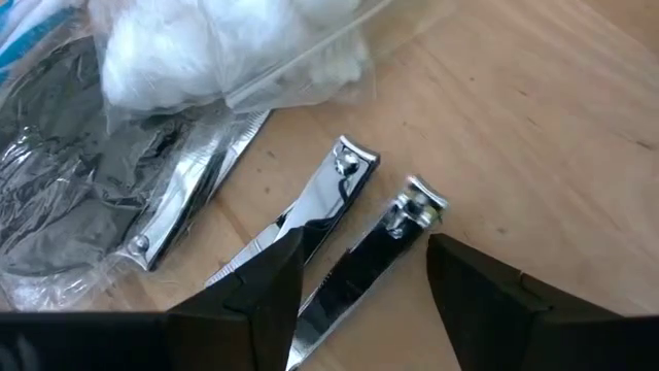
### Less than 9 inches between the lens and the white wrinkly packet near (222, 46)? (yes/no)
yes

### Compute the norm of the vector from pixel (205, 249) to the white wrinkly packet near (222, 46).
~2.5 inches

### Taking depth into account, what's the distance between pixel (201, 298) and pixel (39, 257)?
~3.7 inches

